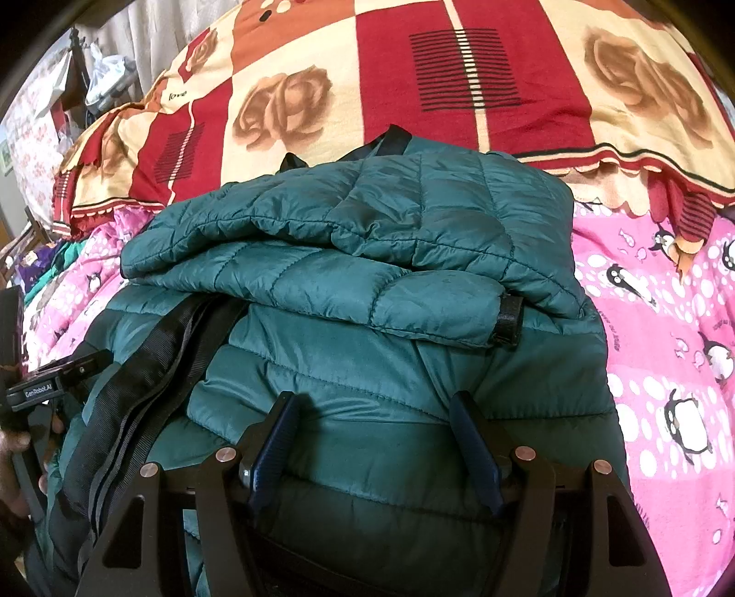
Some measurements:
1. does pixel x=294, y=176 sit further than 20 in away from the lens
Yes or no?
No
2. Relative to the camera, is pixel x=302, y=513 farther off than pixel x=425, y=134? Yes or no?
No
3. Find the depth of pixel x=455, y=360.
Approx. 4.5 in
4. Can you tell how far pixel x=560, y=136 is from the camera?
Approx. 7.9 in
